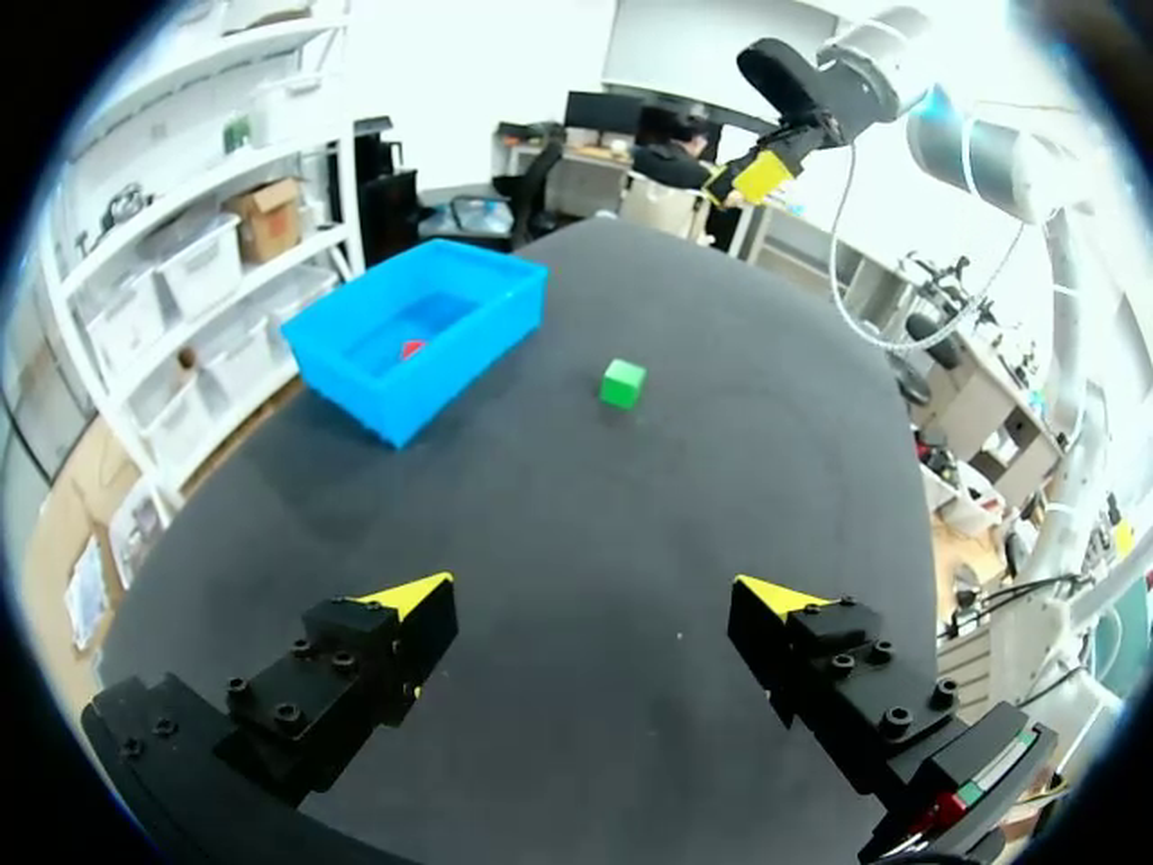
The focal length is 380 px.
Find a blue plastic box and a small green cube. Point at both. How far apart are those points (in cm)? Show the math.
Blue plastic box: pixel (451, 298), depth ≈ 42.4 cm
Small green cube: pixel (622, 382), depth ≈ 32.6 cm
Offset in the image plane ≈ 23.7 cm
Depth offset = 42.4 - 32.6 = 9.8 cm
Total distance = √(offset in the image plane² + depth offset²) = √(23.7² + 9.8²) = 25.6 cm
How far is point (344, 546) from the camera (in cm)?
21.2
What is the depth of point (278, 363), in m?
1.042
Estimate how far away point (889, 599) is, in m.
0.245
